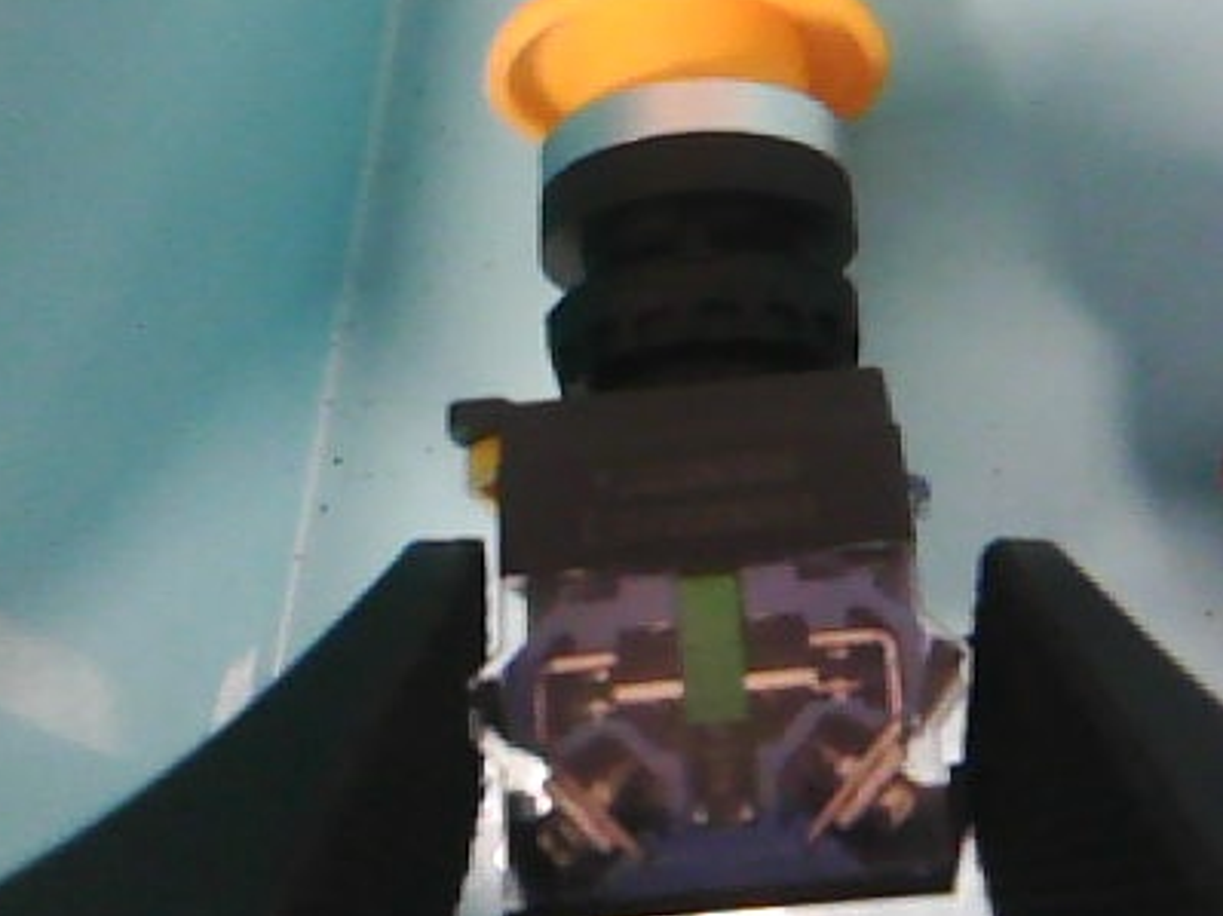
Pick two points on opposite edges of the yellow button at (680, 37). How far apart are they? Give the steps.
Actual size ≈ 3.9 cm
Edges: (492, 49), (877, 26)
Size in the image = √((877 - 492)² + (49 - 26)²) = 386 px
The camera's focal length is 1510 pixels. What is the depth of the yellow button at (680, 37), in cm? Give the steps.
Distance from the camera = focal length × actual size / size in the image = 1510 × 3.9 / 386 = 15.3 cm
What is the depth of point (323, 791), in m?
0.08
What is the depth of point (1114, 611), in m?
0.10
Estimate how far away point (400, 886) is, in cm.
9.0
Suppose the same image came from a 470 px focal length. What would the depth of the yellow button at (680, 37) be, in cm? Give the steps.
Distance from the camera = focal length × actual size / size in the image = 470 × 3.9 / 386 = 4.7 cm
